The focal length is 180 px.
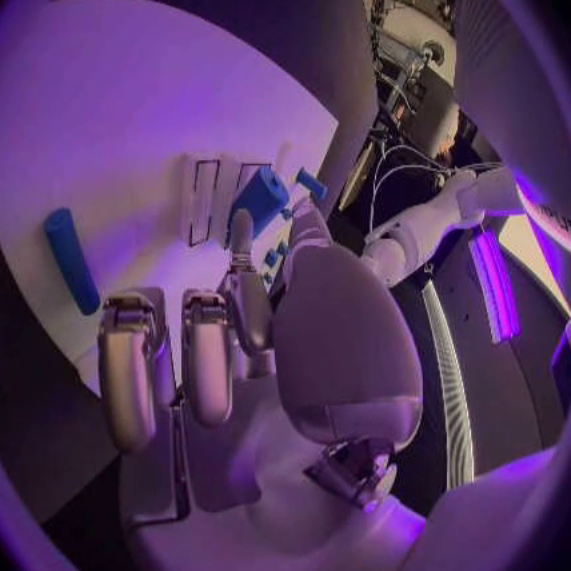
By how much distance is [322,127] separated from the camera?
0.721 ft

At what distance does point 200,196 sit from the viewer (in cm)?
10.5

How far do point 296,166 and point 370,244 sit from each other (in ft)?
0.774

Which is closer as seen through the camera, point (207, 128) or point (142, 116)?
point (142, 116)

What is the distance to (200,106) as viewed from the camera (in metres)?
0.077

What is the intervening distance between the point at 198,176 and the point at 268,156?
0.091m

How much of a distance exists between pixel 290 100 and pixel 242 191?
95 mm

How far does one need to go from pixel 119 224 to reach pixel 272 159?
0.147 metres

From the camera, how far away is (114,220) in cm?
6.8

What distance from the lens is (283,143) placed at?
167mm

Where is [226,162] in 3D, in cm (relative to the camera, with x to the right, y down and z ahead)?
(-3.9, -6.5, 10.3)

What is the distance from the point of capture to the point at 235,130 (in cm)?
10.9

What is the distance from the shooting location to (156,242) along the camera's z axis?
103 millimetres

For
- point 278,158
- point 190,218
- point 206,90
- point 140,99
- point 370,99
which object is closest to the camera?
point 140,99

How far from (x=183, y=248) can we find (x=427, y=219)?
1.610 feet

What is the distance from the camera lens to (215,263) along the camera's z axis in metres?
0.184

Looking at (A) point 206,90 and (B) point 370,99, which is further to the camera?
(B) point 370,99

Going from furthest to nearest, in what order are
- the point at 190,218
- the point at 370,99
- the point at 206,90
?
1. the point at 370,99
2. the point at 190,218
3. the point at 206,90

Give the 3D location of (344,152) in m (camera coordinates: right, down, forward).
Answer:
(0.155, -0.265, 0.394)

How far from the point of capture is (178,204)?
0.339 feet

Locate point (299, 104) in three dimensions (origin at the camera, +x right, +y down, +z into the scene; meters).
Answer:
(0.017, -0.149, 0.150)

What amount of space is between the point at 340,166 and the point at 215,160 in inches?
17.14

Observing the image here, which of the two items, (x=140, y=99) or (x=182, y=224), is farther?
(x=182, y=224)
